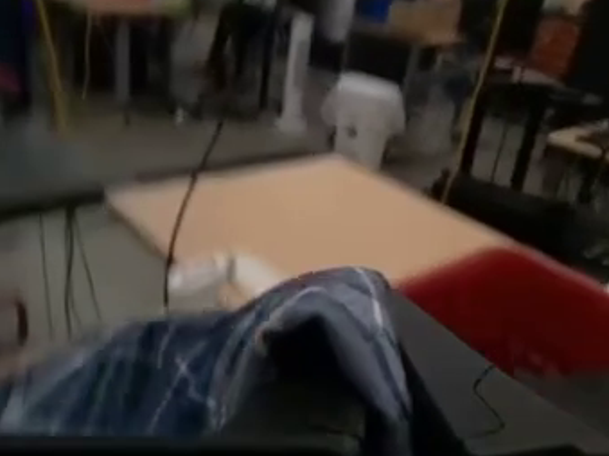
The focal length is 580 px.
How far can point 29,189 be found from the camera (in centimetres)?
104.2

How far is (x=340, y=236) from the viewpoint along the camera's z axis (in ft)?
4.159

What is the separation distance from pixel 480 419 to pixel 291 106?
15.096 feet

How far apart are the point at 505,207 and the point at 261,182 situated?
131.7 cm

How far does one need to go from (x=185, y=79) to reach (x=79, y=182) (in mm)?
4155

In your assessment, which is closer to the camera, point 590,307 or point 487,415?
point 487,415

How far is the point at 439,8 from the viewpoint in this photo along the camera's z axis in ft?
11.901

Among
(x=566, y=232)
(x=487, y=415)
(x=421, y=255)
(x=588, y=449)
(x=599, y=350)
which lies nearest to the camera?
(x=588, y=449)

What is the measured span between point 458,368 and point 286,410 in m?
0.024

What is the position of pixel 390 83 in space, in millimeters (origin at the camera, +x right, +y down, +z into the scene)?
(578, -968, 3874)

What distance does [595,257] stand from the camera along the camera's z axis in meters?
2.317

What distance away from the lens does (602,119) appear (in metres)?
2.805

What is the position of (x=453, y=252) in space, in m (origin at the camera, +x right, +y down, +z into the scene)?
(0.327, 0.053, 1.272)

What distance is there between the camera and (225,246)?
1.164m

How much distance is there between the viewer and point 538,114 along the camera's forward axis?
2.941 m

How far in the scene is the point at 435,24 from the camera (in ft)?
12.043

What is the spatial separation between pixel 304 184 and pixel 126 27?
3.603 meters

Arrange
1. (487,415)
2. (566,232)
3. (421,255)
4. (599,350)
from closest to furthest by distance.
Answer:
(487,415)
(599,350)
(421,255)
(566,232)

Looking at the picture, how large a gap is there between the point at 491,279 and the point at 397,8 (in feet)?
10.903

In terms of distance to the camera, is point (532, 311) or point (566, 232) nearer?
point (532, 311)

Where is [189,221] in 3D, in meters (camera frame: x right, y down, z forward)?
(-0.242, -0.014, 1.240)

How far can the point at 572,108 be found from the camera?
113.88 inches

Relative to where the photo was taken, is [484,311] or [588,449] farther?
[484,311]
